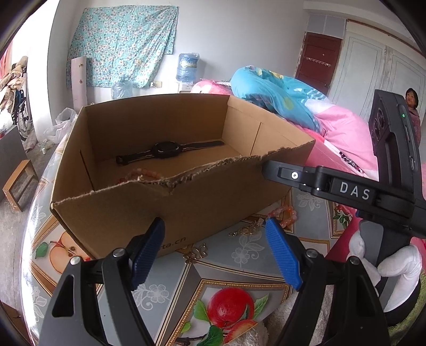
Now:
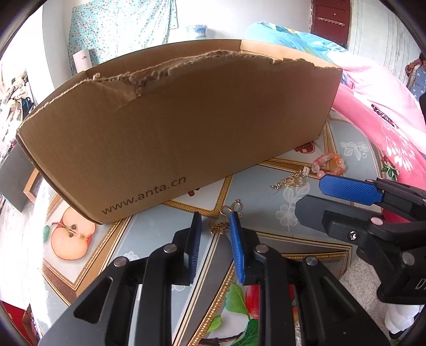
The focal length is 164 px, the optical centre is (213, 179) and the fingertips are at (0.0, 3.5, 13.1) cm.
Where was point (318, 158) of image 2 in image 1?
[273, 211]
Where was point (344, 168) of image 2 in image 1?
[295, 218]
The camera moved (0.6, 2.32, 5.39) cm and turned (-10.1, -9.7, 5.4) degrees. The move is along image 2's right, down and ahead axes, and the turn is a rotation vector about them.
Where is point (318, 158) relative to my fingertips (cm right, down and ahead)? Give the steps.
Match in image 1: (273, 211)
Lens distortion: too large to triangulate
Depth: about 16.4 cm
Right of the camera: about 12.5 cm
Down from the camera: about -2.5 cm
From the fingertips = (right, down, depth) - fingertips = (12.5, -2.5, 16.4) - (0.0, 3.5, 13.1) = (12.5, -6.0, 3.3) cm
Would closing now pinch that exact spot? no
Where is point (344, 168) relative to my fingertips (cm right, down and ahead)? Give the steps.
Match in image 1: (295, 218)
Lens distortion: too large to triangulate
Depth: about 15.6 cm
Right of the camera: about 16.5 cm
Down from the camera: about -1.4 cm
From the fingertips = (right, down, depth) - fingertips = (16.5, -1.4, 15.6) - (0.0, 3.5, 13.1) = (16.5, -4.9, 2.5) cm
Would closing now pinch that exact spot? no
